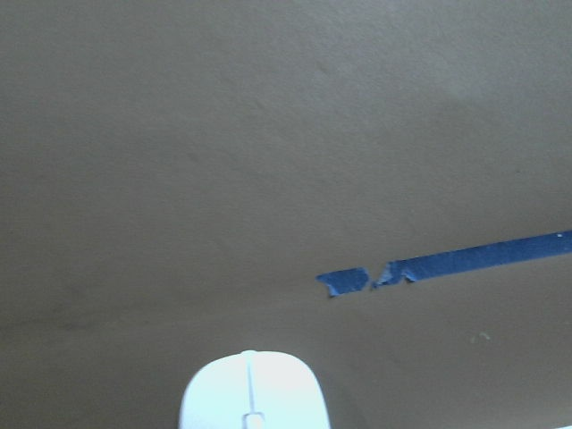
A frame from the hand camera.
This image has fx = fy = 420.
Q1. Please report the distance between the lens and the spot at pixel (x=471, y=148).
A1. about 182 millimetres

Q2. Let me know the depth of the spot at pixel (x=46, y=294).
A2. about 169 millimetres

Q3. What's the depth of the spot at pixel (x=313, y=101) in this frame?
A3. about 179 millimetres

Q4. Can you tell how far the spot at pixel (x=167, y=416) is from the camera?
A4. about 170 millimetres

